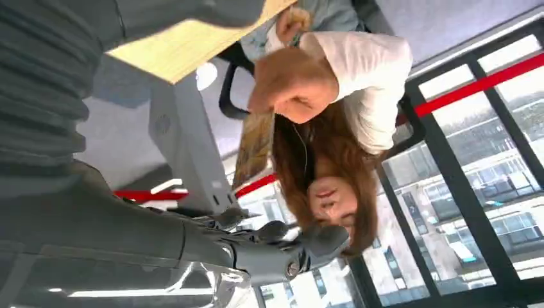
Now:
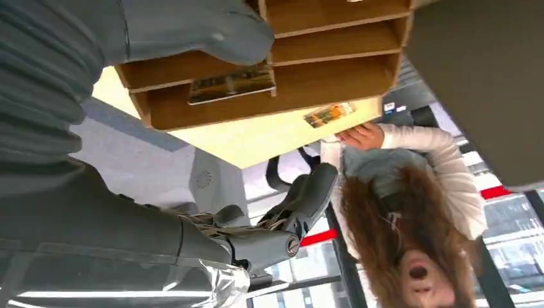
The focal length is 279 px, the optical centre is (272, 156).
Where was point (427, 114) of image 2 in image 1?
[377, 9]
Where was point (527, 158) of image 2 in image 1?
out of view
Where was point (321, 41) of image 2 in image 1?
out of view
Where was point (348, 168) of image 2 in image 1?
hidden
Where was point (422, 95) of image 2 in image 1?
out of view
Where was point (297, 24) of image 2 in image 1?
out of view
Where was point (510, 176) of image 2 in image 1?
out of view
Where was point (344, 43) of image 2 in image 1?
out of view
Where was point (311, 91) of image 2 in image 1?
out of view
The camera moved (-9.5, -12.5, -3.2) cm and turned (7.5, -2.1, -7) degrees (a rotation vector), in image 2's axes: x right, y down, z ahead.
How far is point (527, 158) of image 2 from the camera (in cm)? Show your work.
Match in image 1: out of view, so can't triangulate
Estimated depth ≈ 17.0 cm
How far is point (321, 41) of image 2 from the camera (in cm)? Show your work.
Match in image 1: out of view, so can't triangulate
Estimated depth ≈ 20.7 cm
